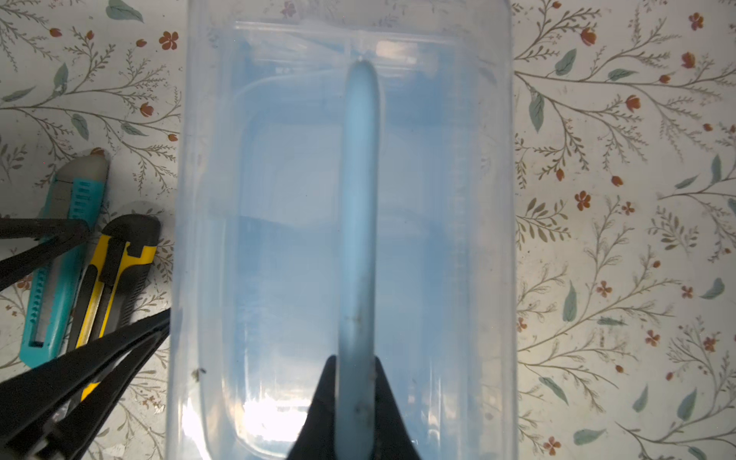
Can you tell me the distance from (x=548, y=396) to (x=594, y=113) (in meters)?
0.251

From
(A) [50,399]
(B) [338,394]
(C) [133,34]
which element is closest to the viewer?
(B) [338,394]

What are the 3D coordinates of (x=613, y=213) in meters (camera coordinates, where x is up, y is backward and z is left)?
(0.009, -0.243, -0.245)

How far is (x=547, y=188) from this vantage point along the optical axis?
0.241 m

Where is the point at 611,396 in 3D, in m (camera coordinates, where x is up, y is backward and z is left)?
(-0.147, -0.234, -0.235)

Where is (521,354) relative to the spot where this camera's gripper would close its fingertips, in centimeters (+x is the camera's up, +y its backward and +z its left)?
(-5.9, -13.8, -15.2)

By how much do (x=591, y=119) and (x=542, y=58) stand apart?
7.2 cm

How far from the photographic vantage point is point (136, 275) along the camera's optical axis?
0.201m

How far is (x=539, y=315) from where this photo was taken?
0.769 ft

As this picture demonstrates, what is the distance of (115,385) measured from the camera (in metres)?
0.136

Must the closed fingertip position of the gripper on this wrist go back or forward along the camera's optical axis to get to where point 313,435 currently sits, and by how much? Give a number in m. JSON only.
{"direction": "back", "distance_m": 0.037}

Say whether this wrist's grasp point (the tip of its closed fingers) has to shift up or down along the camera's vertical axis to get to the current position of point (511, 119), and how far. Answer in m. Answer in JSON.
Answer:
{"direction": "up", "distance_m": 0.143}

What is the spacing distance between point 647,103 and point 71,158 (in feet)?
1.733

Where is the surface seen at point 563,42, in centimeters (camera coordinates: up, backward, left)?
(16.5, -24.8, -20.2)

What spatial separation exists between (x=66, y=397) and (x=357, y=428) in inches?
4.94

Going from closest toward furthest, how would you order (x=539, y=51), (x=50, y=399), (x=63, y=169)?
(x=50, y=399)
(x=63, y=169)
(x=539, y=51)

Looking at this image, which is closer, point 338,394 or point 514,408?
point 338,394

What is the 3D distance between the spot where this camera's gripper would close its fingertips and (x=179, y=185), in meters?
0.209

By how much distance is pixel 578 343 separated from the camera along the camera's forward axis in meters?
0.235

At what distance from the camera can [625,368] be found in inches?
9.31

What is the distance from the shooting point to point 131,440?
0.682 ft

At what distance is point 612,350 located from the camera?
237 mm

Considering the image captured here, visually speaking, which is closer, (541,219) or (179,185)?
(179,185)

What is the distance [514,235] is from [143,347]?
0.943 feet

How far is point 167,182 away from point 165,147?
0.094ft

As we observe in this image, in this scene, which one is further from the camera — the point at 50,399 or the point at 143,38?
the point at 143,38

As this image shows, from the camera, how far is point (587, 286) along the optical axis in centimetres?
23.8
